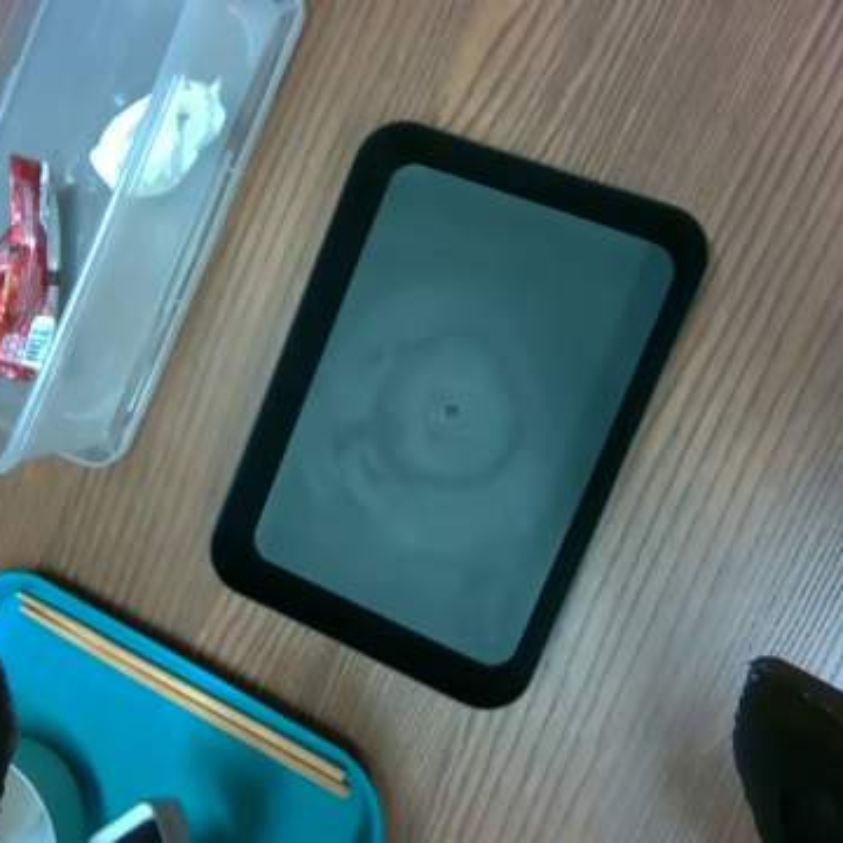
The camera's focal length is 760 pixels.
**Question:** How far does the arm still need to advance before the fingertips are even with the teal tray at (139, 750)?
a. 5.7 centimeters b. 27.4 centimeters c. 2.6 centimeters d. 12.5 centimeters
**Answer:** b

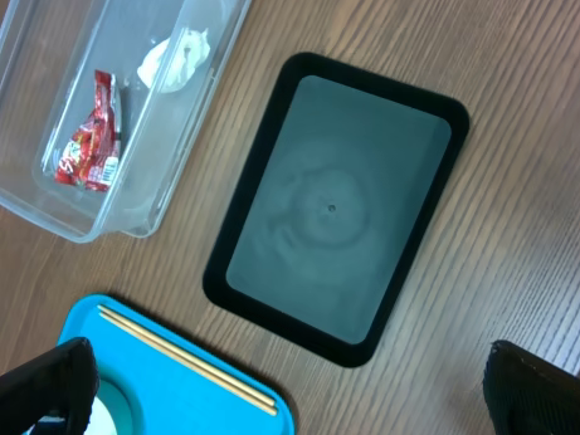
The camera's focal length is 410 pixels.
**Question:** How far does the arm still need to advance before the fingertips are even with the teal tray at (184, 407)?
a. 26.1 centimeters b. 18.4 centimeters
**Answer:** a

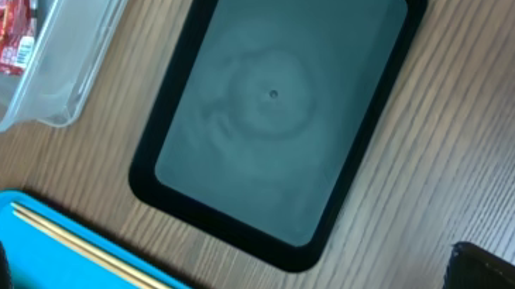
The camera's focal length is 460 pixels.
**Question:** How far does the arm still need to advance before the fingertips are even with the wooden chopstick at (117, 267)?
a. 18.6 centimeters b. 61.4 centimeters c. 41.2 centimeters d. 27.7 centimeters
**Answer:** d

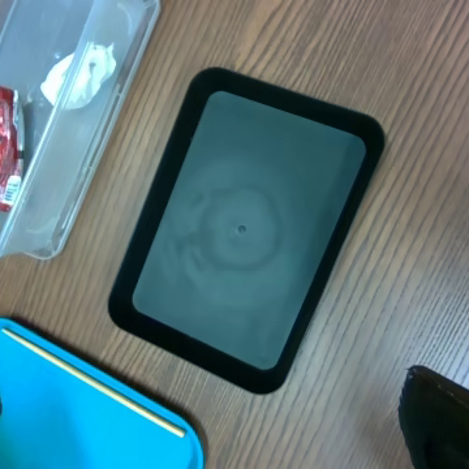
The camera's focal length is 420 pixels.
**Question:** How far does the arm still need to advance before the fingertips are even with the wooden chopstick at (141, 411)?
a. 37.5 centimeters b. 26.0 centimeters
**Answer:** b

